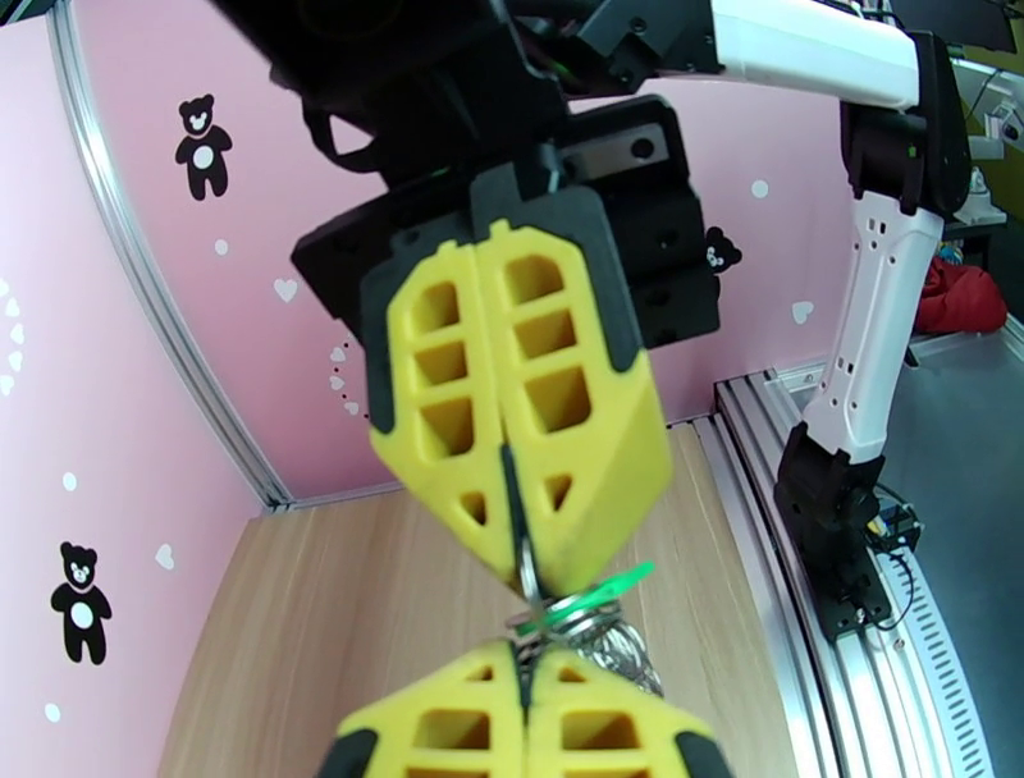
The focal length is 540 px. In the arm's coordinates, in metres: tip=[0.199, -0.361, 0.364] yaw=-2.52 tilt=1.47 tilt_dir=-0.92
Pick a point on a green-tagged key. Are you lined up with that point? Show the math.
Green-tagged key: at (594, 594)
Spot straight below the gripper: (537, 664)
Gap right in the image ≈ 0.015 m
Gap up in the image ≈ 0.002 m
Image right, in the arm's axes = (cos(yaw), sin(yaw)) = (cos(-2.52), sin(-2.52)) = (-0.813, -0.582)
Image up, in the arm's axes = (-sin(yaw), cos(yaw)) = (0.582, -0.813)
Move = gap right × image right + gap up × image up = 0.015 × (-0.813, -0.582) + 0.002 × (0.582, -0.813) = (-0.011, -0.010) m
New position = tip + move = (0.199, -0.361) + (-0.011, -0.010) = (0.188, -0.371) m
Length of the move = √((-0.011)² + (-0.010)²) = 0.015 m
Lined up (within 0.02 m)? 0.015 < 0.02, so yes
